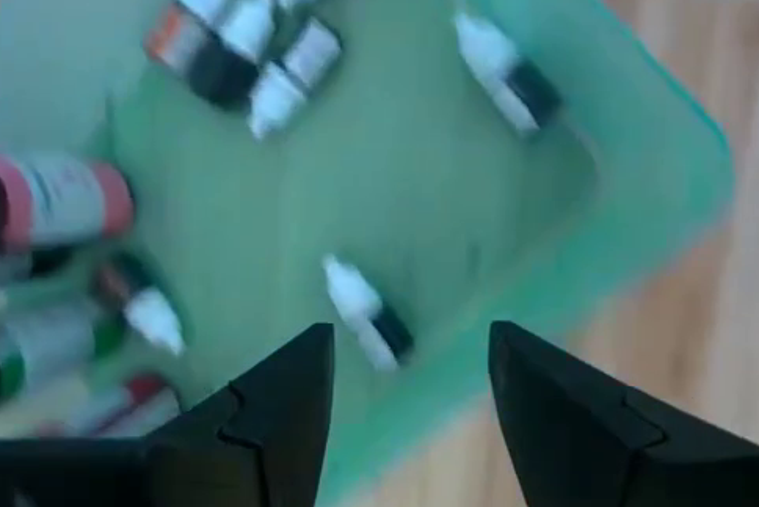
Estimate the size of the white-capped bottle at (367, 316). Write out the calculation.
Actual span: about 4.9 cm
Endpoints: (325, 259), (401, 361)
Span in pixels = sqrt((401 - 325)^2 + (361 - 259)^2) = 127 px
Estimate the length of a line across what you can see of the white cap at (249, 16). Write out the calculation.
Actual span: about 1.7 cm
Endpoints: (233, 6), (272, 32)
Span in pixels = sqrt((272 - 233)^2 + (32 - 6)^2) = 47 px
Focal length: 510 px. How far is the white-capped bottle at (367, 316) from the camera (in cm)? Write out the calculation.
Depth = focal length * actual span / span in pixels = 510 * 4.9 / 127 = 19.7 cm
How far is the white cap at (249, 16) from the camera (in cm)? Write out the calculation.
Depth = focal length * actual span / span in pixels = 510 * 1.7 / 47 = 18.4 cm
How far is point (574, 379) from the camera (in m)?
0.076
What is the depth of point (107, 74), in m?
0.216
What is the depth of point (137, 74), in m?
0.215
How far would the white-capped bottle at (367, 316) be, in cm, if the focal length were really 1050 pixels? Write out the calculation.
Depth = focal length * actual span / span in pixels = 1050 * 4.9 / 127 = 40.5 cm
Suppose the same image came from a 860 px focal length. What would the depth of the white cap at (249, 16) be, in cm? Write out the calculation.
Depth = focal length * actual span / span in pixels = 860 * 1.7 / 47 = 31.1 cm
